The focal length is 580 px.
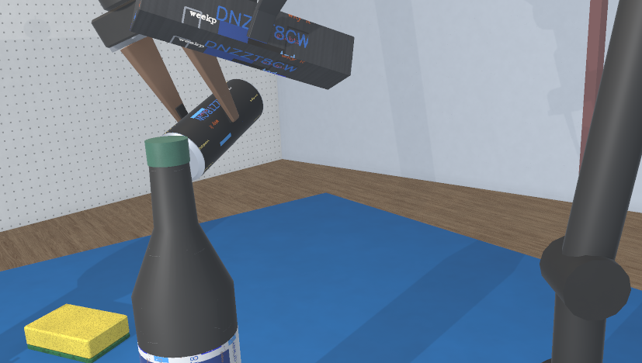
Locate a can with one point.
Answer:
(216,126)

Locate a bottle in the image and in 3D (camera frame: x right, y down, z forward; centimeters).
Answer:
(182, 275), at (-9.8, 6.6, 40.7)

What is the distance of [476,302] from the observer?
2.618 ft

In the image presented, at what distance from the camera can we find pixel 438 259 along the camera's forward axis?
0.953 metres

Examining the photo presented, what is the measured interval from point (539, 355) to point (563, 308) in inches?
6.12

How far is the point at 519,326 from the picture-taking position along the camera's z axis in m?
0.729

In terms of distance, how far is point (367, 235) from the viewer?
108.2 cm

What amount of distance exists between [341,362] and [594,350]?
27.1 centimetres

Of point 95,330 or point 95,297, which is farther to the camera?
point 95,297

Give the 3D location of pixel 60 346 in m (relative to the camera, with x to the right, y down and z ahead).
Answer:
(-0.316, 0.200, 0.702)

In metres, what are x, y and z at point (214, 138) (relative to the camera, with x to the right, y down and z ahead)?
(-0.103, -0.042, 0.558)

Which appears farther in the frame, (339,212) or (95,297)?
(339,212)

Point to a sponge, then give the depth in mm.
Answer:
[77,333], 701 mm

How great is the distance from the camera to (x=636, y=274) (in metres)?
2.533

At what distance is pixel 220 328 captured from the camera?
0.422m

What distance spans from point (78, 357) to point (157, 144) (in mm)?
421

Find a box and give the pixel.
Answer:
[230,41]

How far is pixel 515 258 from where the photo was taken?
94.1 centimetres

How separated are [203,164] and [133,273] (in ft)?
1.598

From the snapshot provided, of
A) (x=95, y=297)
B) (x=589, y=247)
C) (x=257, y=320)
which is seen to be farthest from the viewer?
(x=95, y=297)

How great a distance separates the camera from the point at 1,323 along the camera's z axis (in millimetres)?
802
